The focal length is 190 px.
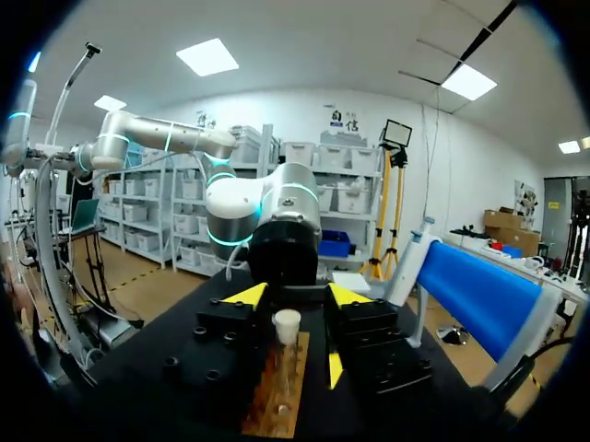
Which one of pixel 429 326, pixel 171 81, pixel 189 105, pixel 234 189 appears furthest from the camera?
pixel 189 105

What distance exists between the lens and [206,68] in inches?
66.07

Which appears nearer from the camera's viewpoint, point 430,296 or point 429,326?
point 429,326

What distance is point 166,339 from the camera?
28.0 centimetres

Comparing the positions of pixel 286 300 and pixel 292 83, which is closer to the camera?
pixel 286 300

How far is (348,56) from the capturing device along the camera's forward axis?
150.0 cm

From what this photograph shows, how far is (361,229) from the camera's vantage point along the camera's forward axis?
231.0cm

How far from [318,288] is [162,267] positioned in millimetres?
2745

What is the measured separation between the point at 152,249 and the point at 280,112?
2755 mm

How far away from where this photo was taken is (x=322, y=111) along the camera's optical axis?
2.27 m

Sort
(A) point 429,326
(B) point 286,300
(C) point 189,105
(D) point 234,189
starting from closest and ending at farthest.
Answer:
(B) point 286,300
(D) point 234,189
(A) point 429,326
(C) point 189,105

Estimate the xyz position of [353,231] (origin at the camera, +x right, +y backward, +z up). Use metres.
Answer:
(0.672, -2.331, -0.208)

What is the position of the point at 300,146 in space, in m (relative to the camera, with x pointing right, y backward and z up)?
(0.019, -1.791, 0.651)

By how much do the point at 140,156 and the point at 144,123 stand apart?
10.421ft

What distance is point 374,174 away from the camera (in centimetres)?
171.6

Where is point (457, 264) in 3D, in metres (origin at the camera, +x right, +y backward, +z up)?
(0.190, -0.170, -0.060)

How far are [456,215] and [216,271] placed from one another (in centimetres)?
329.9

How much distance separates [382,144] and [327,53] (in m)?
1.15

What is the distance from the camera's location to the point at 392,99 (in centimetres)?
214.0

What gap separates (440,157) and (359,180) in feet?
5.36

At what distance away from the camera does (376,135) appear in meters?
2.21

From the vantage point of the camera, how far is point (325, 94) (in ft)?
7.37

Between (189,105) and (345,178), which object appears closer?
(345,178)
